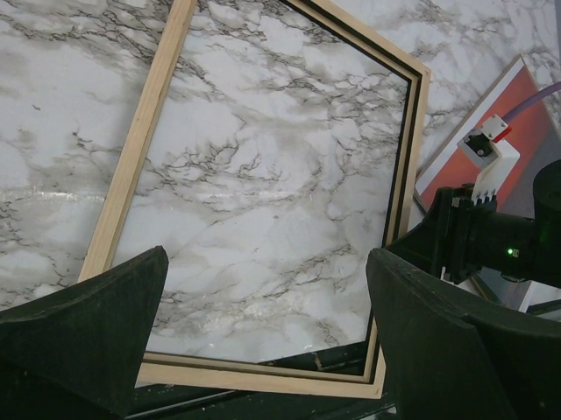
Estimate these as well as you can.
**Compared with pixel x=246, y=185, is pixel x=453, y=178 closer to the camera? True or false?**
false

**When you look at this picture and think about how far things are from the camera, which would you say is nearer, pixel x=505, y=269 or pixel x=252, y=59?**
pixel x=505, y=269

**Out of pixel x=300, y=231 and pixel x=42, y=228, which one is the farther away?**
pixel x=300, y=231

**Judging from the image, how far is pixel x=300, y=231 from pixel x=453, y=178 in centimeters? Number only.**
27.1

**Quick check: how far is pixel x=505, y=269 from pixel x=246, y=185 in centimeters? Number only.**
26.1

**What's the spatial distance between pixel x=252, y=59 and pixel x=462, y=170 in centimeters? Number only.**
35.1

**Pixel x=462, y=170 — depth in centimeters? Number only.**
51.5

